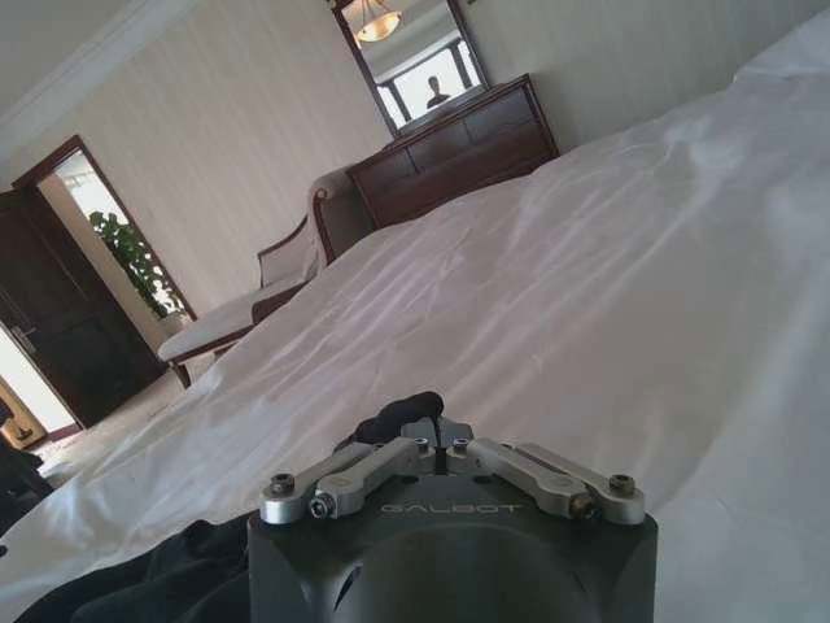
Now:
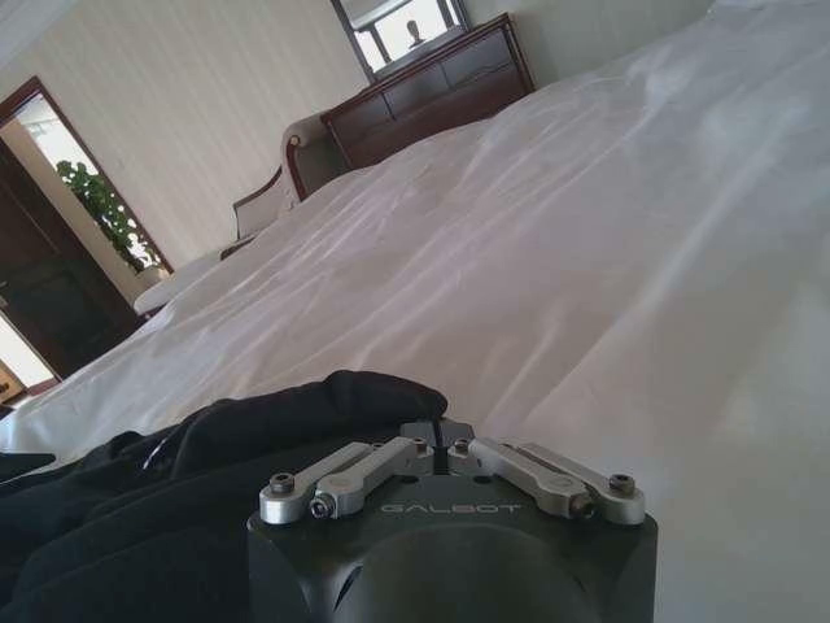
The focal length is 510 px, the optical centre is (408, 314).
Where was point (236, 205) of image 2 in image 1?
[261, 254]
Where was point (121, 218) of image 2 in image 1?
[147, 266]
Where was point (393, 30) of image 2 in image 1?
[412, 86]
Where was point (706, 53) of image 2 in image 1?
[753, 128]
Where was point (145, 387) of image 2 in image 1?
[205, 459]
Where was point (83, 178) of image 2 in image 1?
[113, 227]
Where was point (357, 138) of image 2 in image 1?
[381, 190]
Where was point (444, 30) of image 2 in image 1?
[463, 88]
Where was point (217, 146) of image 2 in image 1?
[243, 197]
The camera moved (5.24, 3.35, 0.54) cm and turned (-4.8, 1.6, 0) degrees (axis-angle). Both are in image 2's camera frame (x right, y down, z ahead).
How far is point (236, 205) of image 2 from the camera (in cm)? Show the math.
In image 1: (261, 254)
Lens distortion: small
Without the rotation = (261, 254) rotated by (4.8, -1.6, 0) degrees = (243, 209)
Disparity in x = 243 - 236 = 7 px, too small to triangulate
Depth ~ 385.4 cm
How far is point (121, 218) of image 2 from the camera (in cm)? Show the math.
In image 1: (147, 266)
Lens distortion: small
Without the rotation = (147, 266) rotated by (4.8, -1.6, 0) degrees = (126, 221)
Disparity in x = 126 - 121 = 5 px, too small to triangulate
Depth ~ 522.8 cm
